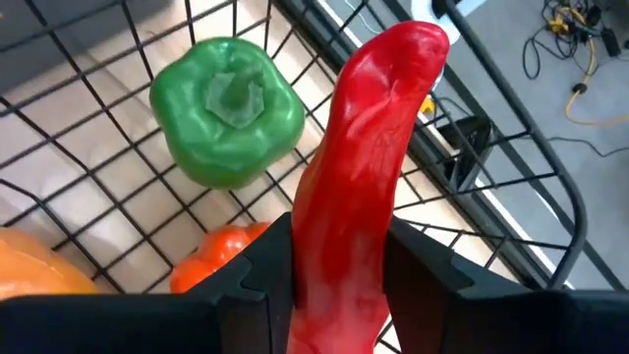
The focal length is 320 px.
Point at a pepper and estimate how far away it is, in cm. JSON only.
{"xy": [226, 103], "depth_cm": 14.9}
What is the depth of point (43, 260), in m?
0.137
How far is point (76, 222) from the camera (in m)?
0.182
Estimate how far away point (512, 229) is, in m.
0.286
